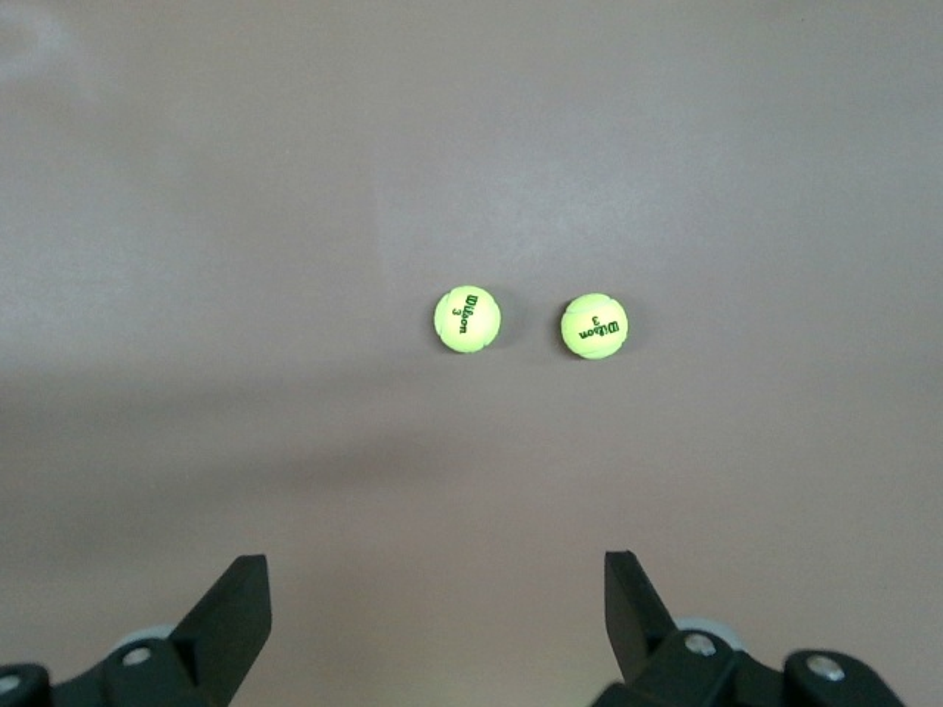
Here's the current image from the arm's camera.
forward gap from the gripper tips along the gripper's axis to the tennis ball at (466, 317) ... 16.3 in
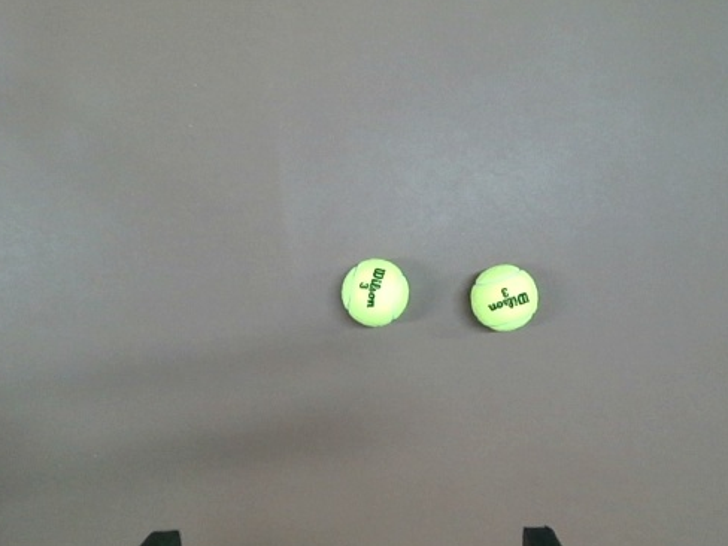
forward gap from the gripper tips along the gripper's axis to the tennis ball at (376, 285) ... 16.2 in
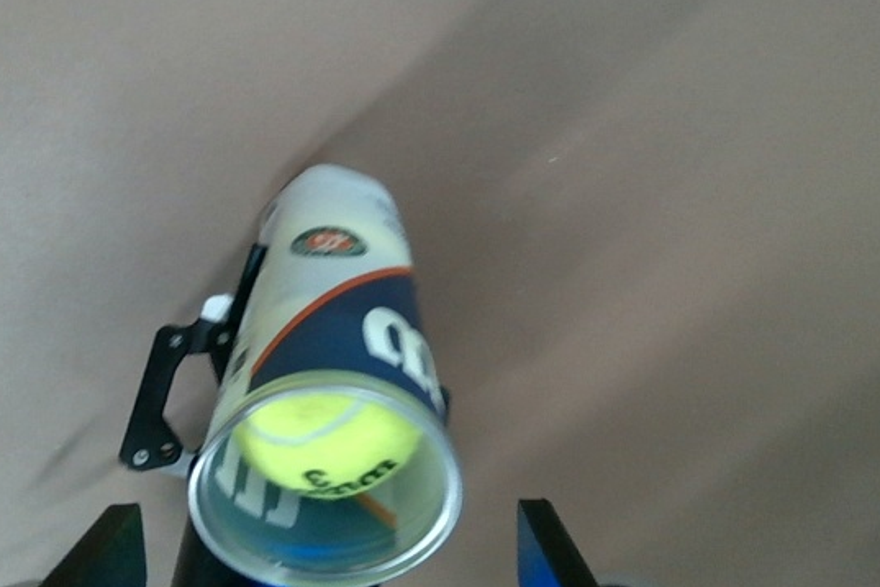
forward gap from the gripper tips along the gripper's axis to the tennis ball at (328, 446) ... 0.7 in
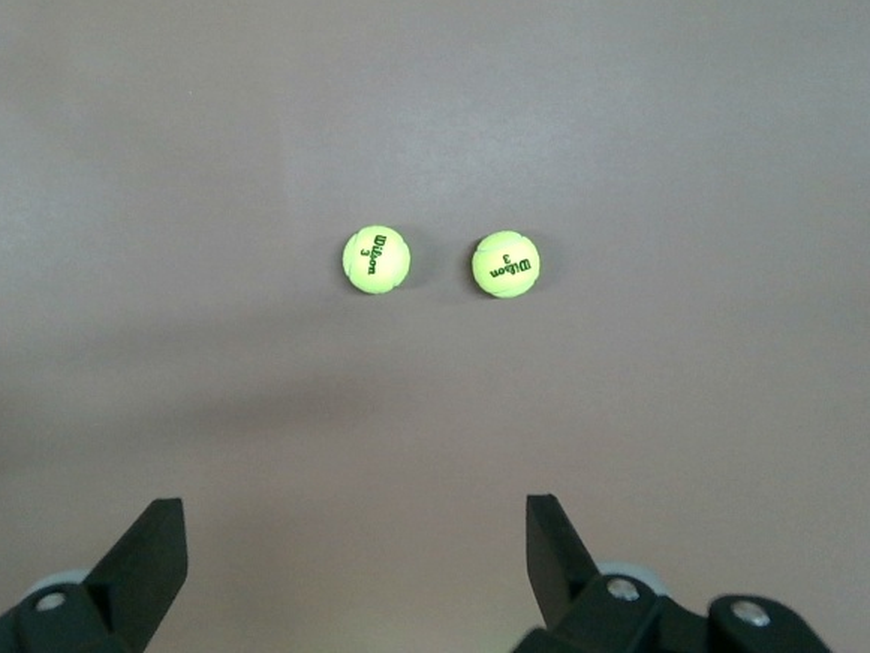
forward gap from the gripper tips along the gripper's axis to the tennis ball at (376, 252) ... 16.2 in
